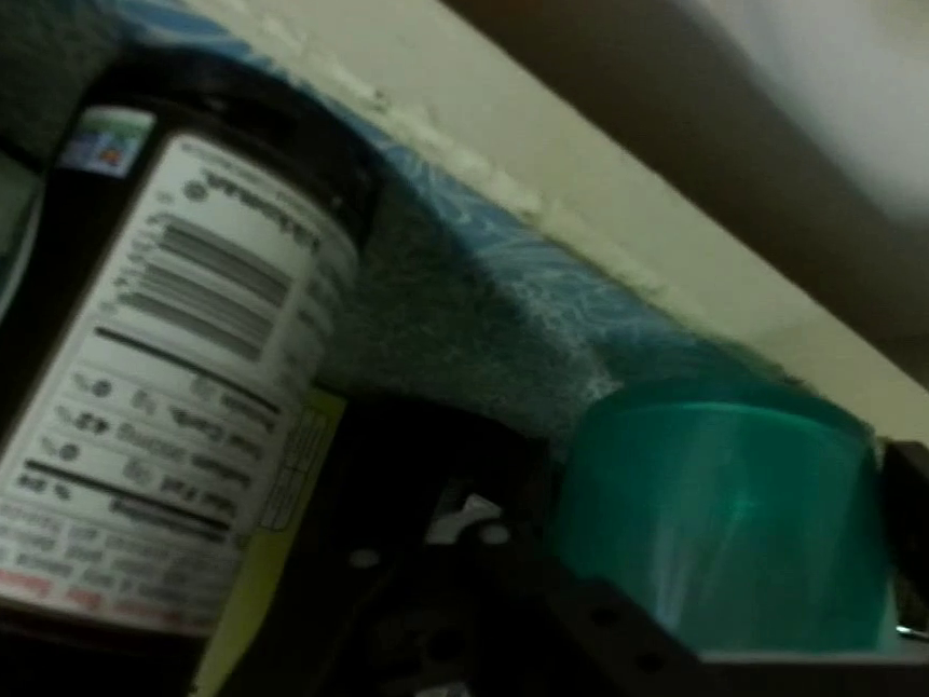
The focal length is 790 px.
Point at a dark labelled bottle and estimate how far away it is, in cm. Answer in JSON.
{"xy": [161, 356], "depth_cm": 9.9}
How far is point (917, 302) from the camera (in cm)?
31.7
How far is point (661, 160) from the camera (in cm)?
27.6
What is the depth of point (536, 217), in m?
0.13
